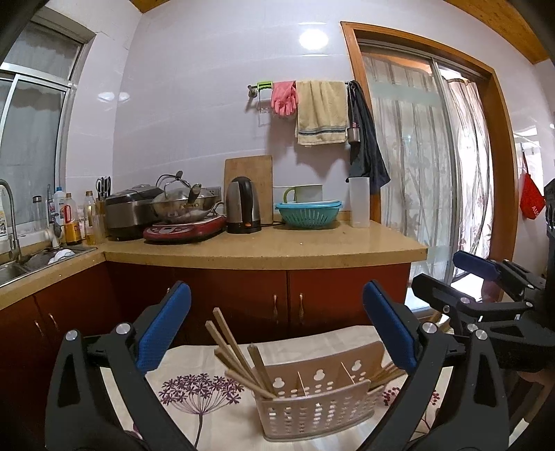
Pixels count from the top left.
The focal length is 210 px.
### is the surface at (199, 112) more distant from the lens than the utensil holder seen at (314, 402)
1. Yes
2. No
1

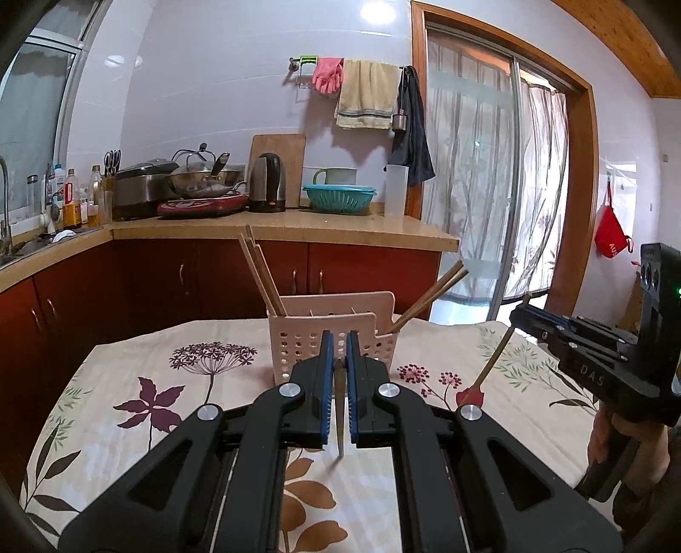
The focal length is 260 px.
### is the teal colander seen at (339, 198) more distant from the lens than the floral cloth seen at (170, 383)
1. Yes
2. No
1

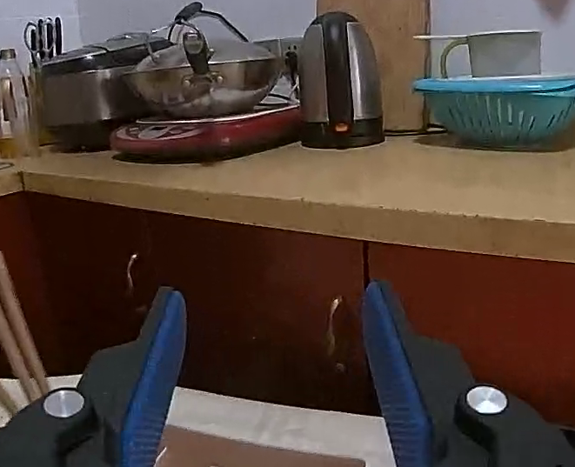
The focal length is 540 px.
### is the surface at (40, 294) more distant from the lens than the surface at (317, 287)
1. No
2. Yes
2

